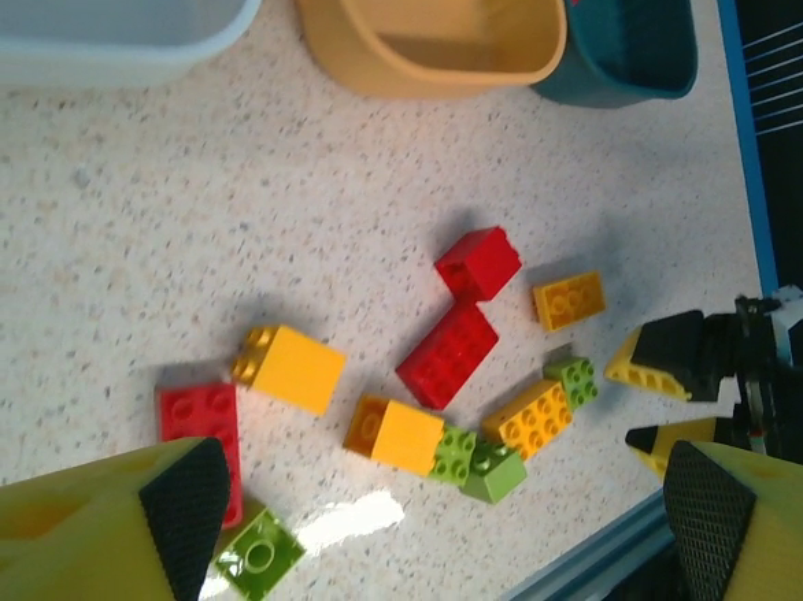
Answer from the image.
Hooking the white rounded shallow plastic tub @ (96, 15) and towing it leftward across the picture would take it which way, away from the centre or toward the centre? away from the centre
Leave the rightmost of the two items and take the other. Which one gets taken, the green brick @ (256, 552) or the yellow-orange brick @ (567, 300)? the green brick
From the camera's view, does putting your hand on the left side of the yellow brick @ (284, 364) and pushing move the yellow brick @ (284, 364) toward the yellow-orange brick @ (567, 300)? yes
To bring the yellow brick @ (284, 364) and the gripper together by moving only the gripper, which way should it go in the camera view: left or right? left
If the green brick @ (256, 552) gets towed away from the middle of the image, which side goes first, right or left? left
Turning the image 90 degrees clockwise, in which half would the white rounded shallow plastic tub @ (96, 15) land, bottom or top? top
